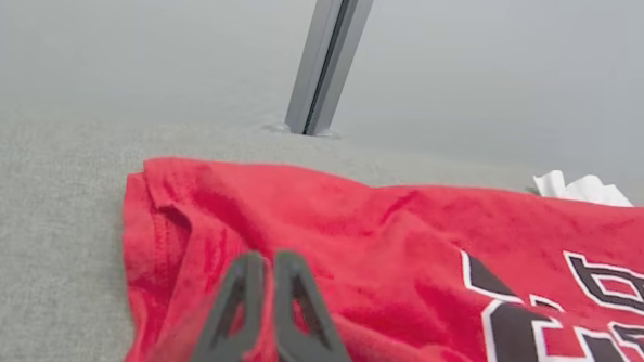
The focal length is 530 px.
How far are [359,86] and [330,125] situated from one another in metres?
0.062

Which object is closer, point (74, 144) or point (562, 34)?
point (74, 144)

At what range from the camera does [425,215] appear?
266 millimetres

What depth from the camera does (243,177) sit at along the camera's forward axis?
239 mm

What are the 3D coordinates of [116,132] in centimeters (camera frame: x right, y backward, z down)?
(-12.4, -31.5, -2.9)

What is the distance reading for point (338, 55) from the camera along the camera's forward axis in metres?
0.679

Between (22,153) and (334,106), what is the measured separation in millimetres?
479

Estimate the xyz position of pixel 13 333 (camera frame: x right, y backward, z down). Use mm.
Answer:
(-105, -169, 52)

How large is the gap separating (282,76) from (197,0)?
13.3 cm

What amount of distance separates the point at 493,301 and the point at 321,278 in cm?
6.9

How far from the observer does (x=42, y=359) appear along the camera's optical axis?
0.535 feet

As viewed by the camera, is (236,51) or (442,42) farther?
(442,42)

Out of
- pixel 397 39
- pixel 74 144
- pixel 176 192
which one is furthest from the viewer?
pixel 397 39

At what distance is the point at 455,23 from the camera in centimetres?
68.4

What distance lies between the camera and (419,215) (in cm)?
26.4

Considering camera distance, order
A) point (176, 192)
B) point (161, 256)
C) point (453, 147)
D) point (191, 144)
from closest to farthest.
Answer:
point (161, 256), point (176, 192), point (191, 144), point (453, 147)

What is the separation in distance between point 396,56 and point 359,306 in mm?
547

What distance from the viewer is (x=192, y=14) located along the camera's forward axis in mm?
603

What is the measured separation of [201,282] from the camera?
0.181 metres

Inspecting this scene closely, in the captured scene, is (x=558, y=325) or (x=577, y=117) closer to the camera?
(x=558, y=325)

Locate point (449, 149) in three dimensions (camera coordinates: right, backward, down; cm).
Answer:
(18.1, -78.4, -4.3)

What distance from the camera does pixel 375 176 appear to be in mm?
364

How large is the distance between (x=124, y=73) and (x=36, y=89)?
0.337ft
